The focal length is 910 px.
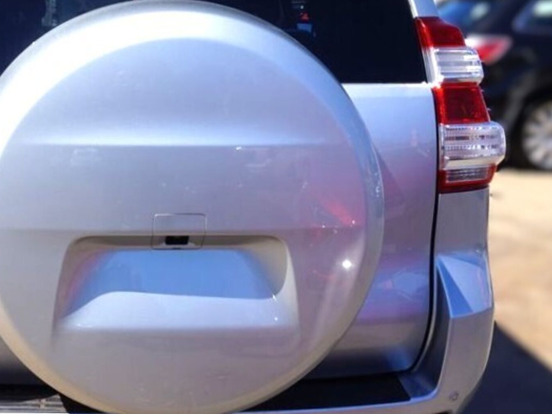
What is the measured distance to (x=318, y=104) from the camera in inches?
76.1

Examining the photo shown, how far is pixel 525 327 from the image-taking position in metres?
4.99

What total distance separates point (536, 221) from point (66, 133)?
5.81 m

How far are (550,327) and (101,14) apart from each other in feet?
12.2

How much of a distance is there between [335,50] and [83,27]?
0.64 metres

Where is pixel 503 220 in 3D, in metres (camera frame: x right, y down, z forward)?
(1.67, 0.10, 7.12)

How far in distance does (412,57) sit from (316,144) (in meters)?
0.50

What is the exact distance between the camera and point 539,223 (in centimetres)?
708

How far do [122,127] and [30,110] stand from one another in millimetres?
191

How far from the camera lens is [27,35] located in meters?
2.08

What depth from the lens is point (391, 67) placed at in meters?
2.26

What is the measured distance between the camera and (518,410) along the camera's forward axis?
4.05 meters

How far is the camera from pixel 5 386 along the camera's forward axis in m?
2.05

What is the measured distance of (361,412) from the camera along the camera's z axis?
2.15m

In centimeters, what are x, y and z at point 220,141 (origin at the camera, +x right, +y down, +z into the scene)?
(-12, -14, 187)

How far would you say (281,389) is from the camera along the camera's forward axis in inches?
78.6

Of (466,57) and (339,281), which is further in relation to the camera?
(466,57)

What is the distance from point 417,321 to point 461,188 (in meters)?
0.34

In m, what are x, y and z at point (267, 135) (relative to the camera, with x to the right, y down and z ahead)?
(-0.02, -0.15, 1.89)
